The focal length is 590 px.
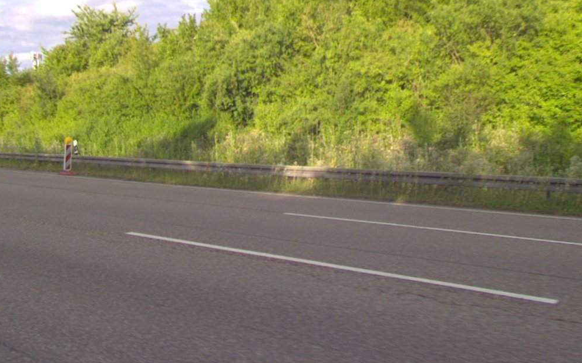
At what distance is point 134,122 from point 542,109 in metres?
19.5

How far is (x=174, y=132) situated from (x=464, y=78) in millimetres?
13700

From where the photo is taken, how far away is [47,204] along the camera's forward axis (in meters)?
12.3

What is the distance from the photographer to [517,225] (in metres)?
10.5

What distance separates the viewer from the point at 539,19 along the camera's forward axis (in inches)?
816

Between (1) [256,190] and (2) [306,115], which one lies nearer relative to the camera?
(1) [256,190]

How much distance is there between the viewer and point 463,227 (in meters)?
9.95

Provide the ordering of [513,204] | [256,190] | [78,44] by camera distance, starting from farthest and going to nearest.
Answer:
[78,44] → [256,190] → [513,204]

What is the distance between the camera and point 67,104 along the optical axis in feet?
122

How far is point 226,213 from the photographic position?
1135 cm

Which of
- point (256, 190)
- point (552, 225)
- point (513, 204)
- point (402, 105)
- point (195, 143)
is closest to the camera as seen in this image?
point (552, 225)

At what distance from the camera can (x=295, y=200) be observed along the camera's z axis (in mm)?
14416

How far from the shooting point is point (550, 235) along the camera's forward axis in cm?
923

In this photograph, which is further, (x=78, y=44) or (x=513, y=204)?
(x=78, y=44)

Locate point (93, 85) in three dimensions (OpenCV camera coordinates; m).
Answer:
(-11.57, -5.43, 33.40)

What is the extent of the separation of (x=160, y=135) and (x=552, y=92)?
16.6m

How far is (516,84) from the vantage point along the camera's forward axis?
21.0m

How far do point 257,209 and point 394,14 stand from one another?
2227 cm

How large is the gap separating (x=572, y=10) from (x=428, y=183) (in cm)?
1108

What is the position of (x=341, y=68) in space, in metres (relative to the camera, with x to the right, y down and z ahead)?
(2.08, -4.58, 24.21)

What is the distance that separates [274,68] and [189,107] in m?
4.68

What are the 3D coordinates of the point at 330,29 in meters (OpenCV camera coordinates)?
(1.91, -7.24, 28.18)

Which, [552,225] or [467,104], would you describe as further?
[467,104]
